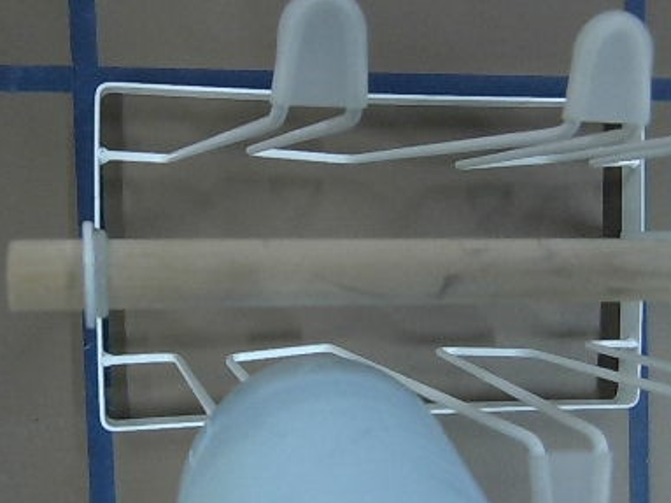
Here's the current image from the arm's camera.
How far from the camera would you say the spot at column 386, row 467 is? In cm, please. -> 13.4 cm.
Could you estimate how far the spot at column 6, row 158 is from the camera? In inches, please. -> 12.0 in.
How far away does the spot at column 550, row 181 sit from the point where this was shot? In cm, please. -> 36.2 cm.
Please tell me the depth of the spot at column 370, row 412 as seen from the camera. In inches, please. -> 6.2 in.
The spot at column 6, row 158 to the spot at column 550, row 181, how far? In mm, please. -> 226 mm.
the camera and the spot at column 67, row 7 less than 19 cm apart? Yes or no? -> No.
